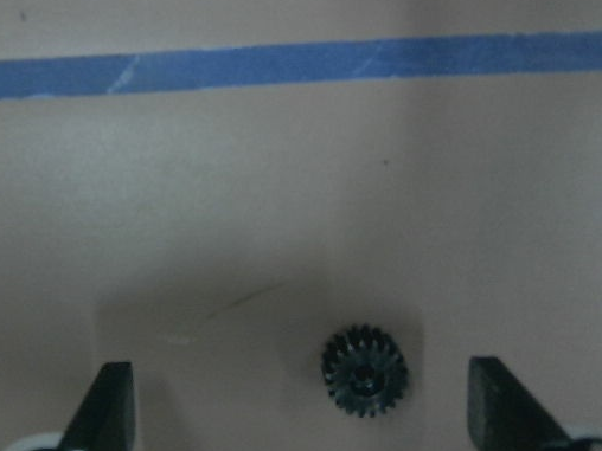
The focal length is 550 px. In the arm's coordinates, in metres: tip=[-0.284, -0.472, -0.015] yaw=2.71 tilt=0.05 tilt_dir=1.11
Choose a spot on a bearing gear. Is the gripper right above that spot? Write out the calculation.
Bearing gear: at (363, 369)
Going straight down, the gripper lands at: (296, 370)
Offset right in the picture ≈ 0.016 m
Offset up in the picture ≈ 0.008 m
Picture right, in the arm's axes = (cos(yaw), sin(yaw)) = (cos(2.71), sin(2.71)) = (-0.908, 0.418)
Picture up, in the arm's axes = (-sin(yaw), cos(yaw)) = (-0.418, -0.908)
Move = offset right * picture right + offset up * picture up = 0.016 * (-0.908, 0.418) + 0.008 * (-0.418, -0.908) = (-0.018, -0.001) m
Target = tip + move = (-0.284, -0.472) + (-0.018, -0.001) = (-0.302, -0.473) m
Length of the move = sqrt((-0.018)^2 + (-0.001)^2) = 0.018 m
Lined up (within 0.02 m)? 0.018 < 0.02, so yes
